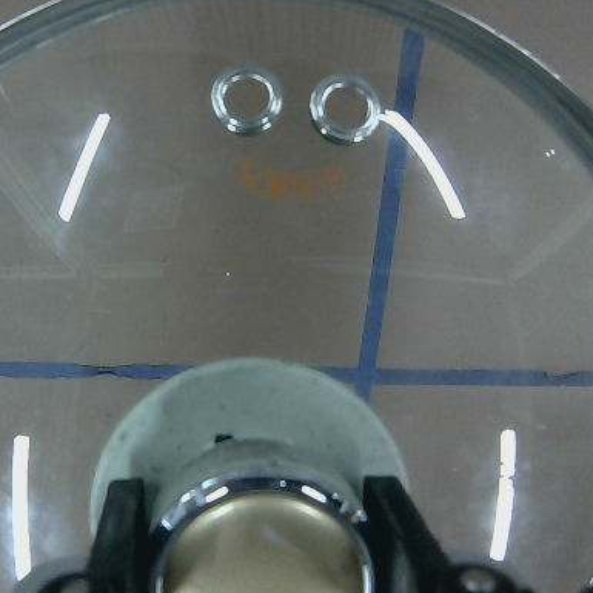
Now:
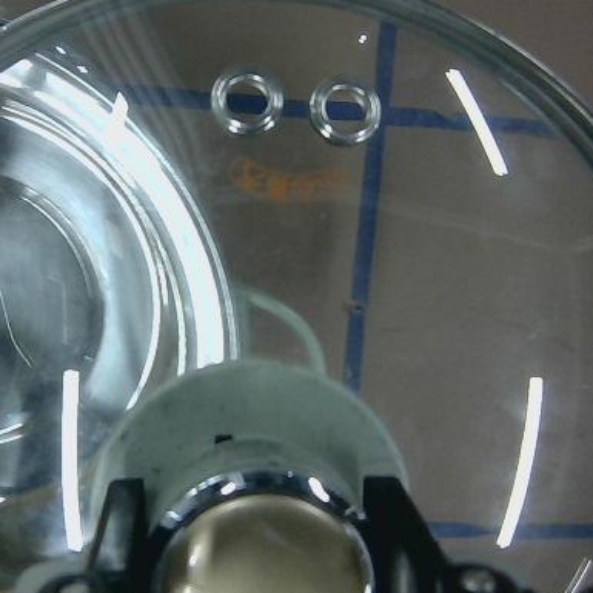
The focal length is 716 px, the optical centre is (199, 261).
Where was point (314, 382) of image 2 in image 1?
moved
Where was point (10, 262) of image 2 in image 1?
out of view
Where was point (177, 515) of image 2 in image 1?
moved
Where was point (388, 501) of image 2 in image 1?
on the gripper
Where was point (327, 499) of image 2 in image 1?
moved
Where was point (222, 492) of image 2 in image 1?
moved
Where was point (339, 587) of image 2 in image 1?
moved
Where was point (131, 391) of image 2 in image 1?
out of view
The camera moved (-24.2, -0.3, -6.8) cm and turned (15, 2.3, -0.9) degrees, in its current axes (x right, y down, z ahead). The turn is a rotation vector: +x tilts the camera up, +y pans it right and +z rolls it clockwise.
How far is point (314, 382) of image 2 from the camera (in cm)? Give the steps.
Same point in image 1: it moved, so can't triangulate
Estimated depth ≈ 16.0 cm
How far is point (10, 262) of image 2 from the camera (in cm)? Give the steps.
Same point in image 1: out of view, so can't triangulate
Estimated depth ≈ 30.9 cm
